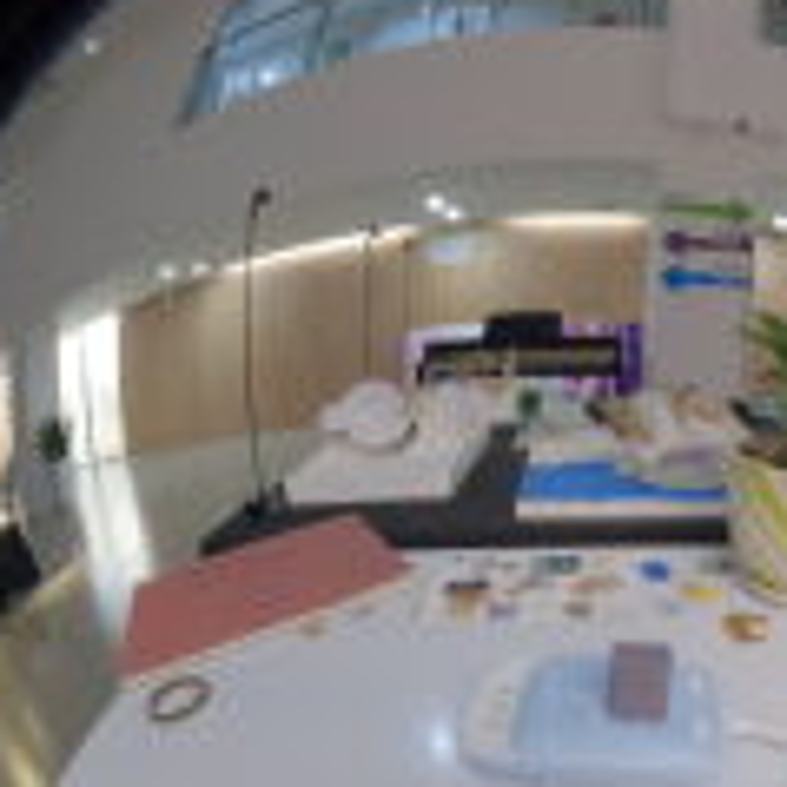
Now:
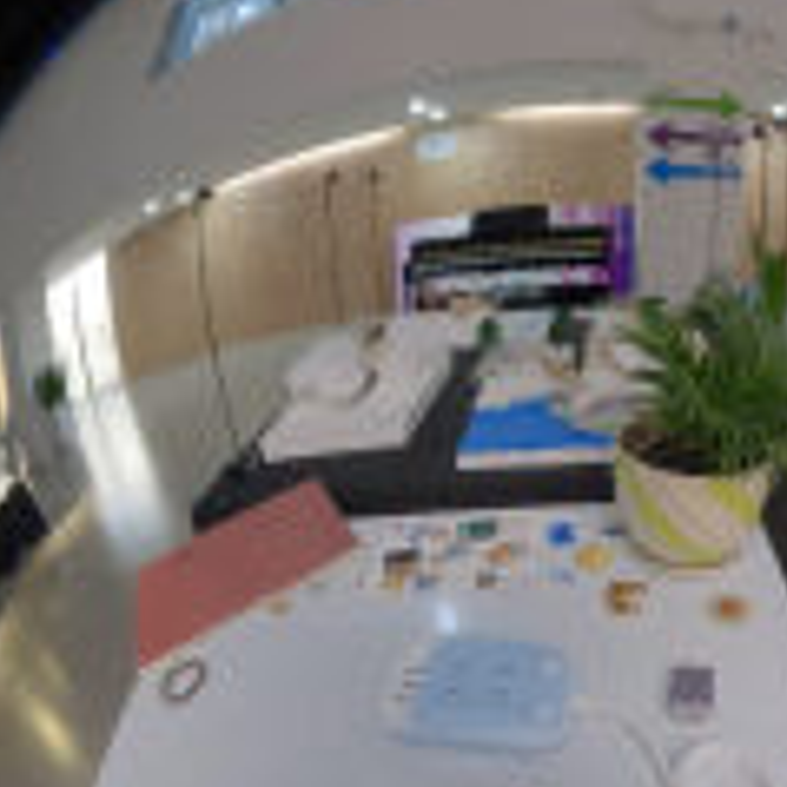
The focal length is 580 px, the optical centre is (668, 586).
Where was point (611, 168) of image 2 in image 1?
[618, 283]
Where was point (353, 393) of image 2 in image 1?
[393, 441]
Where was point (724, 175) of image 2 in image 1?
[735, 282]
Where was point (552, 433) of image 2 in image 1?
[618, 488]
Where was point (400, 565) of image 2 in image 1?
[467, 594]
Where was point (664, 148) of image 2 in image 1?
[678, 255]
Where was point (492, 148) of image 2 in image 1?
[503, 257]
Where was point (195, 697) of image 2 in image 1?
[192, 716]
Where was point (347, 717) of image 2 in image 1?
[410, 748]
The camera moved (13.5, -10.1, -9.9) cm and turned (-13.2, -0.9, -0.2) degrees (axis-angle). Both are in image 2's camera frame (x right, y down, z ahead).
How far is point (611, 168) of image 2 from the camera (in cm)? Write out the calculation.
Same point in image 1: (618, 283)
Lens distortion: too large to triangulate
Estimated depth ≈ 438.5 cm
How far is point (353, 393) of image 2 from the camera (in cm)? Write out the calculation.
Same point in image 1: (393, 441)
Lens distortion: too large to triangulate
Estimated depth ≈ 99.8 cm
